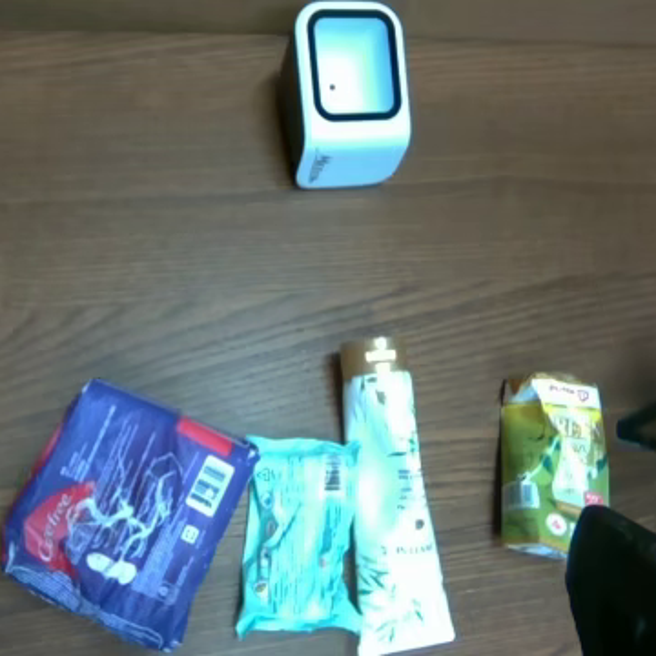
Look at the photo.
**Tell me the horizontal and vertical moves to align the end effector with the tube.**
9.9 cm right, 23.4 cm down

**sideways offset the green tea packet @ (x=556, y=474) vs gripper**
21.9 cm right

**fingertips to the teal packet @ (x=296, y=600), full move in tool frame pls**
3.1 cm right, 24.9 cm down, 19.2 cm forward

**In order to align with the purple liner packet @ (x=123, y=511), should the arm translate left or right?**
left

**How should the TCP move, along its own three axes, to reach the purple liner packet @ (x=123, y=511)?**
7.3 cm left, 17.3 cm down, 19.1 cm forward

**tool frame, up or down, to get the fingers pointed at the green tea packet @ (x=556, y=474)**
down

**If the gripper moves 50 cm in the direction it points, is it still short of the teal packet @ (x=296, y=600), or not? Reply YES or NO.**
NO

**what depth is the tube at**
38.9 cm

